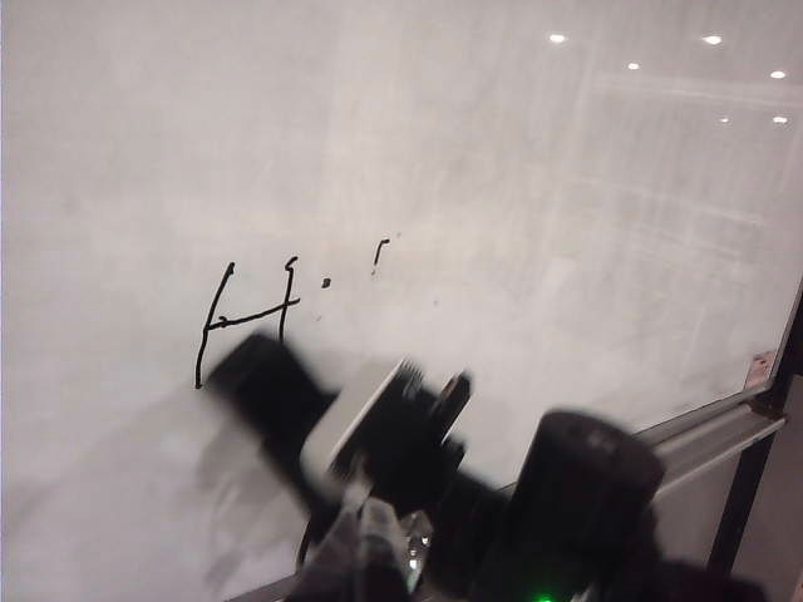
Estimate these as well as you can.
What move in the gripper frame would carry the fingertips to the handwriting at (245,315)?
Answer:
left by 9.7 centimetres, then down by 10.0 centimetres, then forward by 24.2 centimetres
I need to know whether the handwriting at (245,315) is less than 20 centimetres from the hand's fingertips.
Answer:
no
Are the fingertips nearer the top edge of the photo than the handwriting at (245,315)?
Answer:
no
